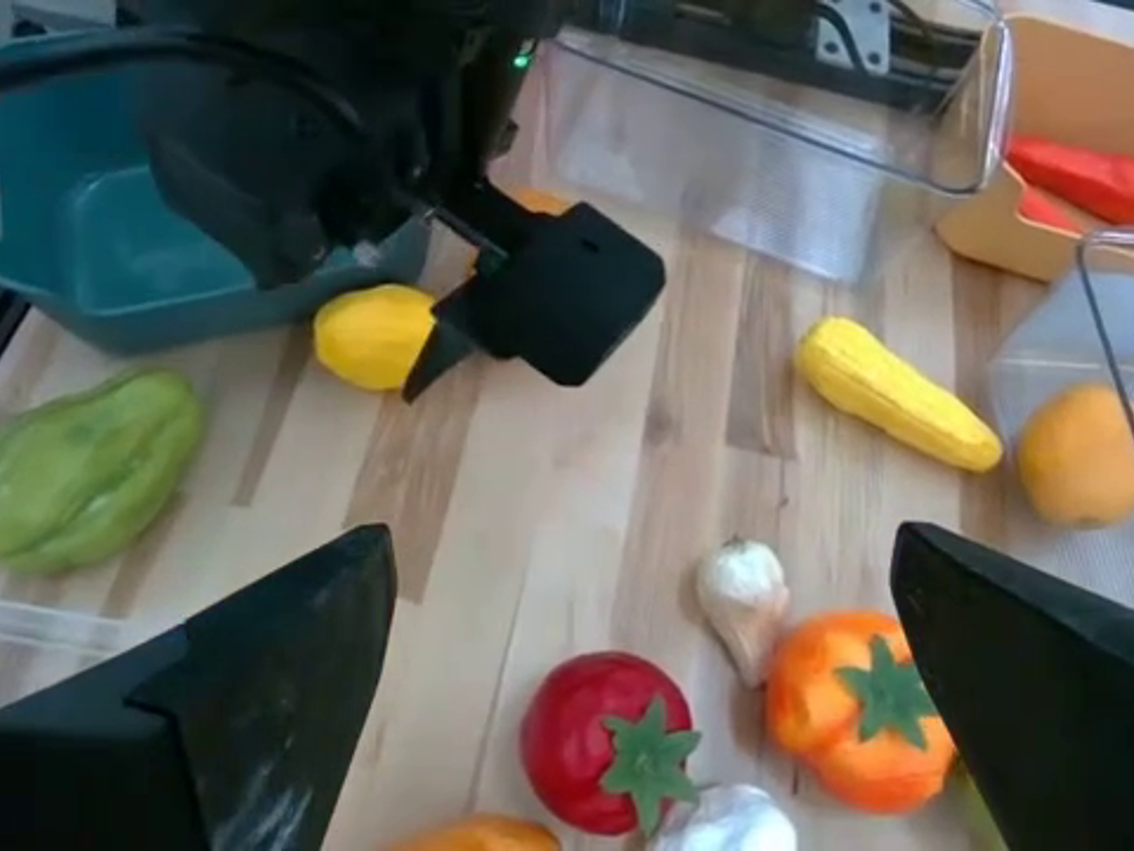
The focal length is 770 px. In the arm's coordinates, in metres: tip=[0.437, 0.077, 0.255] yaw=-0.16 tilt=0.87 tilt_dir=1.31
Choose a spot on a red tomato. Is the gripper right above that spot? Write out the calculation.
Red tomato: pixel (598, 724)
Spot straight below the gripper: (536, 743)
Offset right in the picture ≈ 0.022 m
Offset up in the picture ≈ 0.004 m
Picture right, in the arm's axes = (cos(yaw), sin(yaw)) = (cos(-0.16), sin(-0.16)) = (0.987, -0.159)
Picture up, in the arm's axes = (-sin(yaw), cos(yaw)) = (0.159, 0.987)
Move = offset right × picture right + offset up × picture up = 0.022 × (0.987, -0.159) + 0.004 × (0.159, 0.987) = (0.022, 0.000) m
Target = tip + move = (0.437, 0.077) + (0.022, 0.000) = (0.459, 0.077) m
Distance to move = √(0.022² + 0.000²) = 0.022 m
Lined up (within 0.02 m)? 0.022 ≥ 0.02, so no
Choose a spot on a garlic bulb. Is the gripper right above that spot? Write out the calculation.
Garlic bulb: pixel (740, 577)
Spot straight below the gripper: (536, 743)
Offset right in the picture ≈ 0.089 m
Offset up in the picture ≈ 0.071 m
Picture right, in the arm's axes = (cos(yaw), sin(yaw)) = (cos(-0.16), sin(-0.16)) = (0.987, -0.159)
Picture up, in the arm's axes = (-sin(yaw), cos(yaw)) = (0.159, 0.987)
Move = offset right × picture right + offset up × picture up = 0.089 × (0.987, -0.159) + 0.071 × (0.159, 0.987) = (0.099, 0.056) m
Target = tip + move = (0.437, 0.077) + (0.099, 0.056) = (0.536, 0.133) m
Distance to move = √(0.099² + 0.056²) = 0.114 m
Lined up (within 0.02 m)? 0.114 ≥ 0.02, so no
